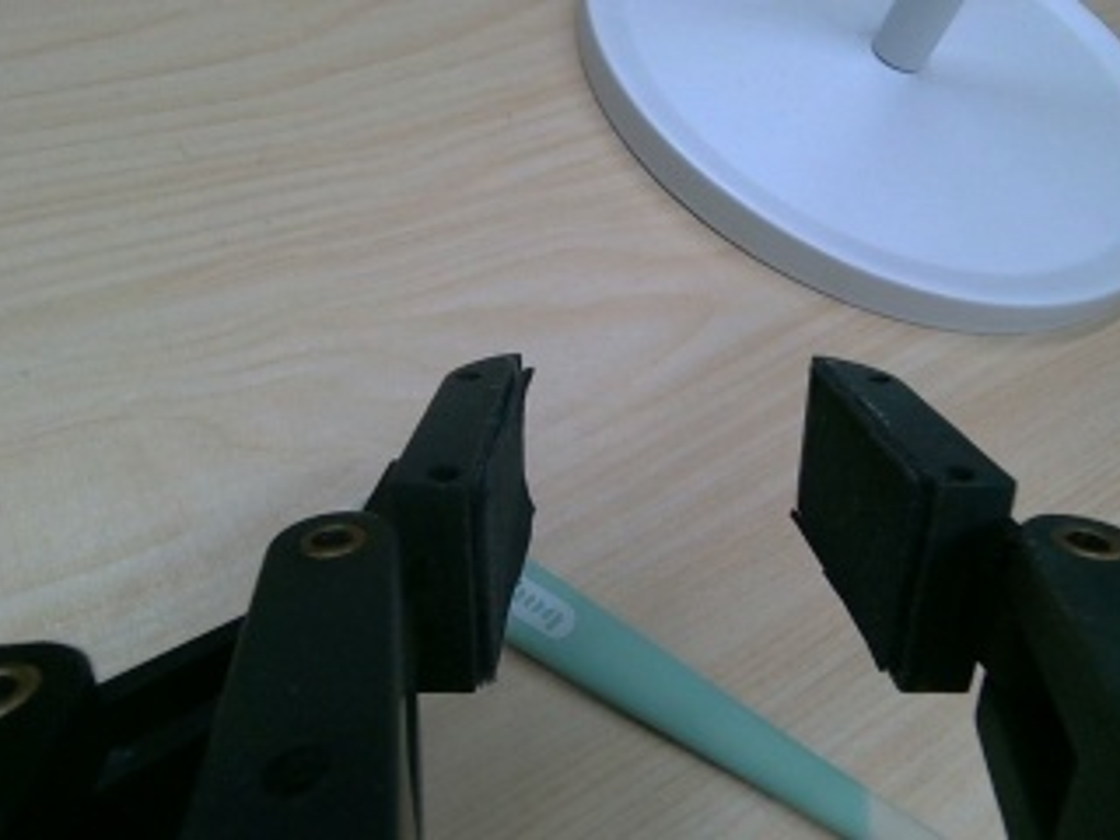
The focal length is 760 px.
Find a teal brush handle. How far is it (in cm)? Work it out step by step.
Position in the image: (568, 631)
Edges: (696, 750), (731, 697)
Span in the image = √((731 − 696)² + (750 − 697)²) = 64 px
Real span ≈ 1.1 cm
Distance from the camera = focal length × real span / span in the image = 760 × 1.1 / 64 = 13.1 cm
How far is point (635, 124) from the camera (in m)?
0.208
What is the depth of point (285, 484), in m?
0.146
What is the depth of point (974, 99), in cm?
24.5
